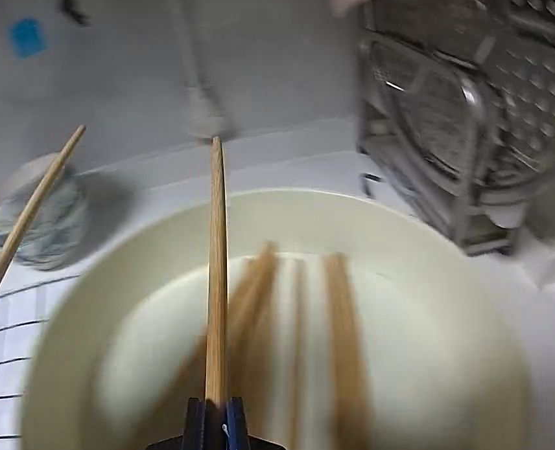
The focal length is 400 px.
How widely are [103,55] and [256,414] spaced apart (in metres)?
0.394

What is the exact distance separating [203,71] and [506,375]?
1.337 ft

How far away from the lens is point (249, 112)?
473mm

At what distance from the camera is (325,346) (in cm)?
26.0

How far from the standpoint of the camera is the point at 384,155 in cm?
46.7

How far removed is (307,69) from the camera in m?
0.456

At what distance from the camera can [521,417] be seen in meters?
0.155

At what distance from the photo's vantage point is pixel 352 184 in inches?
18.11

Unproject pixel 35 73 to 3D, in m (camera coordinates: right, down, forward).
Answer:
(-0.260, -0.192, 0.375)

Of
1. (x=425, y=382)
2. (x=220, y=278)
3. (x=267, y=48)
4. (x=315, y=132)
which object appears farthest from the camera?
(x=315, y=132)

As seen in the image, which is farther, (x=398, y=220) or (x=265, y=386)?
(x=398, y=220)

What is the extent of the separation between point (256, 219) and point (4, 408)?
0.269 meters

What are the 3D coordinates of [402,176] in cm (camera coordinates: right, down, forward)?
(13.9, -5.8, 42.7)

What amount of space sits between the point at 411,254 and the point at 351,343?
0.079 meters

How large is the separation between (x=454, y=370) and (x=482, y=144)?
0.546 feet

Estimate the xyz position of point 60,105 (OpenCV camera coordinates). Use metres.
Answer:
(-0.243, -0.155, 0.408)

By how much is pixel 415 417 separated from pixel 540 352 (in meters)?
0.146

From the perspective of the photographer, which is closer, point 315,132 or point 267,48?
point 267,48

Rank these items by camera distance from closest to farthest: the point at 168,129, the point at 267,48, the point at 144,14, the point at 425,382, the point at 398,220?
1. the point at 425,382
2. the point at 398,220
3. the point at 144,14
4. the point at 267,48
5. the point at 168,129

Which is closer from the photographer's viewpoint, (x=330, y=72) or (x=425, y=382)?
(x=425, y=382)

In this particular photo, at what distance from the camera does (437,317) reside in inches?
10.57

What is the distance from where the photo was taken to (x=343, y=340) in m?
0.260

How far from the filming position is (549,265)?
0.304 meters
